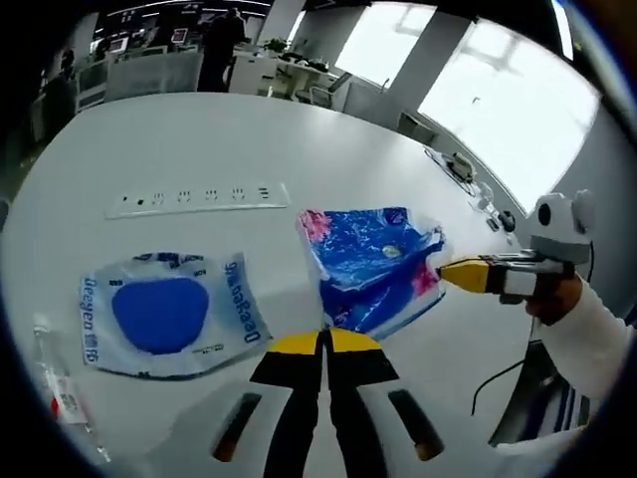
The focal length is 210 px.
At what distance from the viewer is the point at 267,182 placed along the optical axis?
33.4 centimetres

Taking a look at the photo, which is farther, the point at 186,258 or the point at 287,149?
the point at 287,149

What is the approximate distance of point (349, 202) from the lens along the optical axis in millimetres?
388

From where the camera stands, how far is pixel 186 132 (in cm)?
34.2

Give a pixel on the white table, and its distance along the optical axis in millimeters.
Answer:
[199,139], 342 millimeters

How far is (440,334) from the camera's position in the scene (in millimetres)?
273

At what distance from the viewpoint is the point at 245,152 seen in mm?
366

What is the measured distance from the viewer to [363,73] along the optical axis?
266.6cm

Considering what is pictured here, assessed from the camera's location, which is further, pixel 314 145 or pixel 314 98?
pixel 314 98

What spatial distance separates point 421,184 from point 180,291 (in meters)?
0.695

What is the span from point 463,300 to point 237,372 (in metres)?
0.414

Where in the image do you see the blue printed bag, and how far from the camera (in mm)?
(370,268), 148 mm

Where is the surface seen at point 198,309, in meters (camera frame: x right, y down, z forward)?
(-0.120, 0.069, 0.166)

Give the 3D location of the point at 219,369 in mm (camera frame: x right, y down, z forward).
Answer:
(-97, 122, 147)

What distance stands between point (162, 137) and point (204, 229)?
279 millimetres

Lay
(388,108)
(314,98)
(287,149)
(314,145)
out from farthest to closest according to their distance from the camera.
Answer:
(314,98) → (388,108) → (314,145) → (287,149)

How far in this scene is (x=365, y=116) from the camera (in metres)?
1.122

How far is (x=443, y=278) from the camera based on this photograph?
0.174m

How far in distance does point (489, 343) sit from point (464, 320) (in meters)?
0.110
